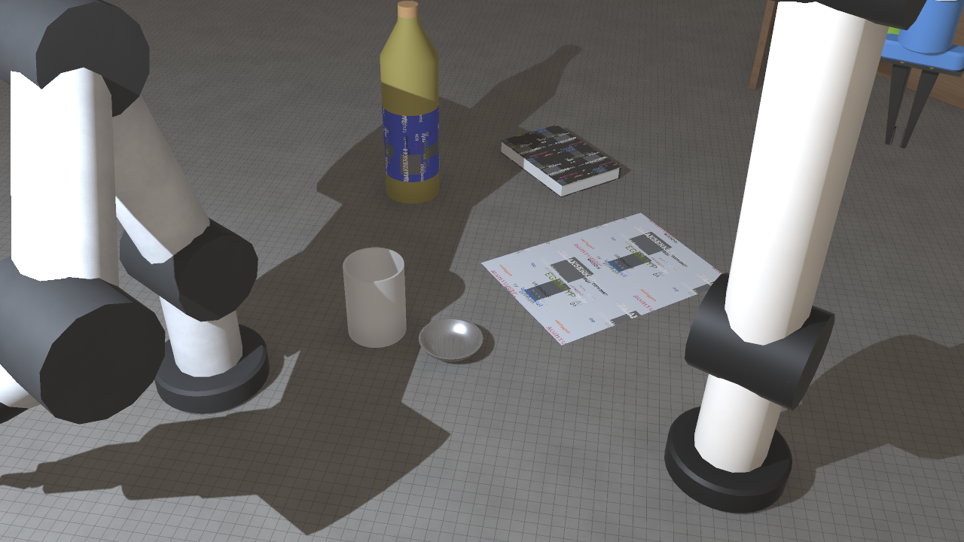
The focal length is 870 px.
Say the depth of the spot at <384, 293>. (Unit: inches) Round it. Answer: 42
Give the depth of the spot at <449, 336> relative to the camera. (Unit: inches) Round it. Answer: 44
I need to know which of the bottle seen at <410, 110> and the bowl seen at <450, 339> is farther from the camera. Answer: bottle
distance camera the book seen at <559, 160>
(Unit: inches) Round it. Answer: 58
